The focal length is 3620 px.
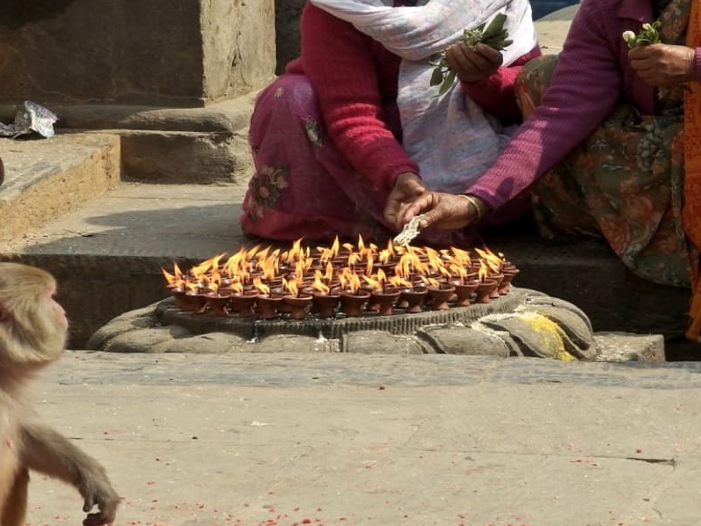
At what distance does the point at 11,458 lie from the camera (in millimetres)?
5640

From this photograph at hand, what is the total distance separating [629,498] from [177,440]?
3.95 feet

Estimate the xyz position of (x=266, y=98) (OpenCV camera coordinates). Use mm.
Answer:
(-266, -520, 11409)

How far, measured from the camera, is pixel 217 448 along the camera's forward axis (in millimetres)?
7236

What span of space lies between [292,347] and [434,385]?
110cm

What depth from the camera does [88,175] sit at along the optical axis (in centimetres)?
1324

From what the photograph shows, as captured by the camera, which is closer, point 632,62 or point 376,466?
point 376,466

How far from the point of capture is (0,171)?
472 inches

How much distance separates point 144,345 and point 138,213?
3.47 m

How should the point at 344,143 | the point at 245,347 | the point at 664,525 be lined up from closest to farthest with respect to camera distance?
the point at 664,525, the point at 245,347, the point at 344,143

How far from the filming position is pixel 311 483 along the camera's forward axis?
6.76 metres

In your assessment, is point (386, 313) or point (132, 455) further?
point (386, 313)

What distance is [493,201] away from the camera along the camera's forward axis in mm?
10486

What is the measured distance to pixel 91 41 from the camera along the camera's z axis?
540 inches

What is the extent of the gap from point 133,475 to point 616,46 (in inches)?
163

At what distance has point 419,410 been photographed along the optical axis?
303 inches

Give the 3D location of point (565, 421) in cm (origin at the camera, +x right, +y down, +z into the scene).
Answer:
(44, 33, 750)

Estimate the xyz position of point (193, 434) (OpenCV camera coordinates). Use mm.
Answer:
(-323, 351, 7439)

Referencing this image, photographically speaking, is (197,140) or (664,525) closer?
(664,525)

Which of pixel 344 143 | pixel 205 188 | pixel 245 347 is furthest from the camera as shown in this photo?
pixel 205 188

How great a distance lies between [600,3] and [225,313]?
6.19ft

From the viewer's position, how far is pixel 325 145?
11208mm

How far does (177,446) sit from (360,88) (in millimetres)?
3947
